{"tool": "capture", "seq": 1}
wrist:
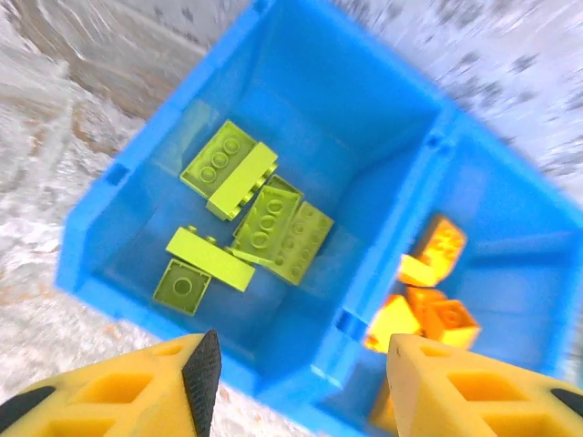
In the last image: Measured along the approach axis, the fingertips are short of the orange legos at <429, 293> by 197 mm.
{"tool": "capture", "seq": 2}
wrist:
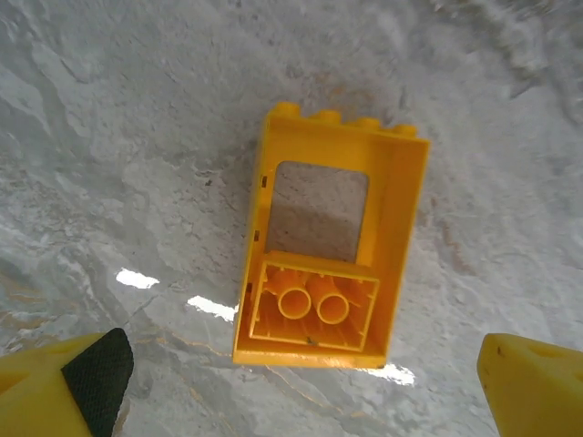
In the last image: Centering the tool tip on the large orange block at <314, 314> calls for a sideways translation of 6 mm to the right.
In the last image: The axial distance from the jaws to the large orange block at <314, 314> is 51 mm.
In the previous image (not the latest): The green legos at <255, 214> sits 197 mm from the gripper's fingertips.
